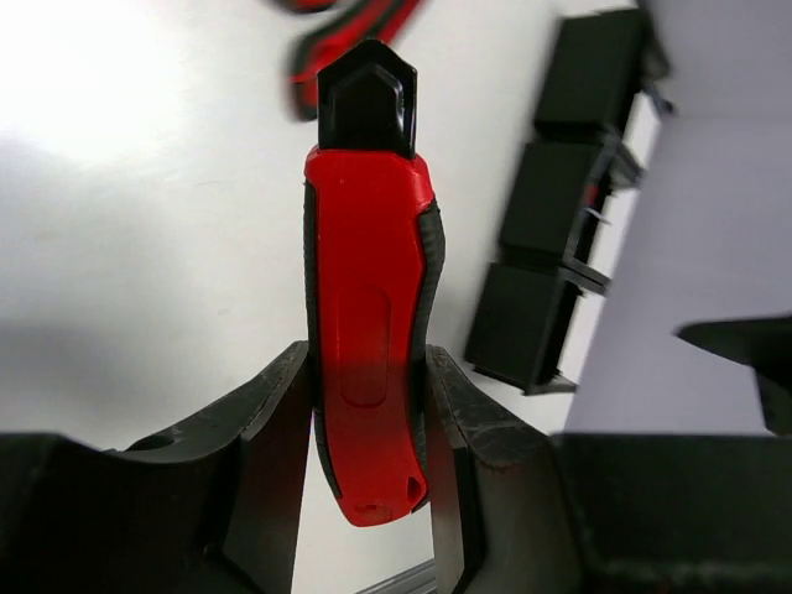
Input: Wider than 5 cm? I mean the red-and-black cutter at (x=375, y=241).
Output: No.
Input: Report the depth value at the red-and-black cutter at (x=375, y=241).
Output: 10.7 cm.
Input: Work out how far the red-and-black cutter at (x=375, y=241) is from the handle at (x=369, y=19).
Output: 22.8 cm.
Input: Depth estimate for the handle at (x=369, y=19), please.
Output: 27.9 cm.
